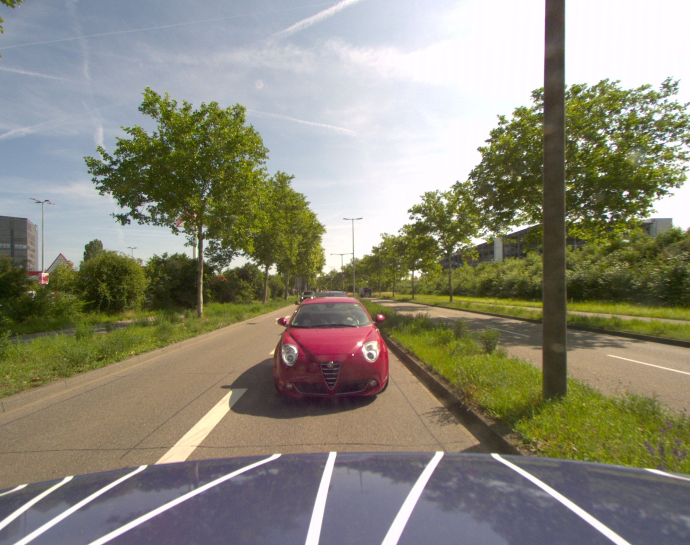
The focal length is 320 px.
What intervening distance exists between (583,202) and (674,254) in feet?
55.7

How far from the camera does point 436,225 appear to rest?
31.0 meters

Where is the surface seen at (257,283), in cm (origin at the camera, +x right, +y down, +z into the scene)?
(-1486, 188, 5230)

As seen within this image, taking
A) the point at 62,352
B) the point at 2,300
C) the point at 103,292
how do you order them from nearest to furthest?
the point at 62,352 < the point at 2,300 < the point at 103,292

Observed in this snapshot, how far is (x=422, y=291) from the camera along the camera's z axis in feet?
256

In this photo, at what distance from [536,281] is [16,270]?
41107 millimetres

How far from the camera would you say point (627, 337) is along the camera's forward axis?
10.5 meters

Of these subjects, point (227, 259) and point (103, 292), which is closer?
point (103, 292)

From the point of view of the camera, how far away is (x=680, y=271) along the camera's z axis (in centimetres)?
2191

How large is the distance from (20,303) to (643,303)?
3763cm

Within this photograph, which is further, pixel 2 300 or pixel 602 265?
pixel 602 265

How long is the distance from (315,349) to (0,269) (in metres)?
16.5

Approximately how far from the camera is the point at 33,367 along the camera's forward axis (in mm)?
6181

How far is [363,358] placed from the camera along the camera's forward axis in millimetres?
4242

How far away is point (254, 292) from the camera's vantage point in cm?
5132

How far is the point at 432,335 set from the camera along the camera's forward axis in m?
8.83

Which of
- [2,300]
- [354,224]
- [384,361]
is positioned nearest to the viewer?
[384,361]

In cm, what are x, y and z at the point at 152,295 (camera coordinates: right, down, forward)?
(-1465, 174, 2334)

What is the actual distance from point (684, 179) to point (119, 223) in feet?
82.1

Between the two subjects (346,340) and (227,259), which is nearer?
(346,340)

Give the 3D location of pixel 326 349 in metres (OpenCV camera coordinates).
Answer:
(-0.27, 1.09, 4.42)

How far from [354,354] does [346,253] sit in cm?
6884

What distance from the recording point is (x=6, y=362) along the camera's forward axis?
6.35 meters
